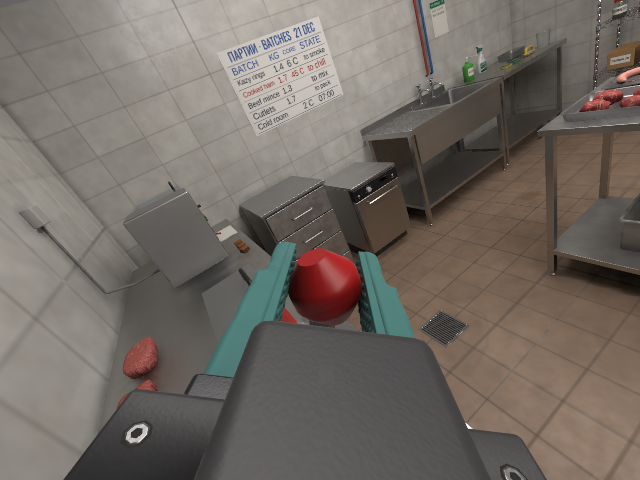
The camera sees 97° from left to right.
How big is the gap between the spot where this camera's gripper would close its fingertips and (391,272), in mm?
2215

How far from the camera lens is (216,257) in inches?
56.65

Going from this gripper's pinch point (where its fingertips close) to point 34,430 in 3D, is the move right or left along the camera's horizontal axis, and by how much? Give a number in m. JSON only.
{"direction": "left", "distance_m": 0.627}

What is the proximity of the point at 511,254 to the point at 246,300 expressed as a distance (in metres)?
2.300

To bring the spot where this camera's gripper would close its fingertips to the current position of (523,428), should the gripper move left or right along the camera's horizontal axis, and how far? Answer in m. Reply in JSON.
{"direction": "right", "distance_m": 0.825}

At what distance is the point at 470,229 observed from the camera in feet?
7.772

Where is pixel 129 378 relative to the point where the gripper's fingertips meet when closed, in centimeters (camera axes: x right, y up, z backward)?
(-62.3, -43.9, -75.5)

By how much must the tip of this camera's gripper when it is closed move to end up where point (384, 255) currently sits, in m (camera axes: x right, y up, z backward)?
(0.570, -0.126, -2.357)

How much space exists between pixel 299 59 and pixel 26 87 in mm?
1731

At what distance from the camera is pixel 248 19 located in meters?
2.036

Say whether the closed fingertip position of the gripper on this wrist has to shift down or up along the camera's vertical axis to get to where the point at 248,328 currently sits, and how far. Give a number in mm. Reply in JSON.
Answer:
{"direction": "down", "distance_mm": 17}

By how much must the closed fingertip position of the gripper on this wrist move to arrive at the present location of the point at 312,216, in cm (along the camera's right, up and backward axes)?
(-5.6, 17.8, -183.9)

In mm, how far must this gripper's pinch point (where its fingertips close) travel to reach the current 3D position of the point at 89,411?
1022

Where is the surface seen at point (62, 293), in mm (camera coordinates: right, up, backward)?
(-928, -193, -1023)

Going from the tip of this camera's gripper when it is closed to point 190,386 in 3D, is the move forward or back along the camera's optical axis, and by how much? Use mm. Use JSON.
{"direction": "back", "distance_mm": 100}

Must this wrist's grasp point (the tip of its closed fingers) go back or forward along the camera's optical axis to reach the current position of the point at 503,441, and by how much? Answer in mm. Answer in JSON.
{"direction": "back", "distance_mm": 111}

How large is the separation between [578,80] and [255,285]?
4.534m

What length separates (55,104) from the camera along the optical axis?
5.460ft

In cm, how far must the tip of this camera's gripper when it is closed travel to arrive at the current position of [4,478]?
79.3

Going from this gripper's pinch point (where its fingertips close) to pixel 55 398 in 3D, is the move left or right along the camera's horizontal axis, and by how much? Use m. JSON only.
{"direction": "left", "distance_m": 0.675}
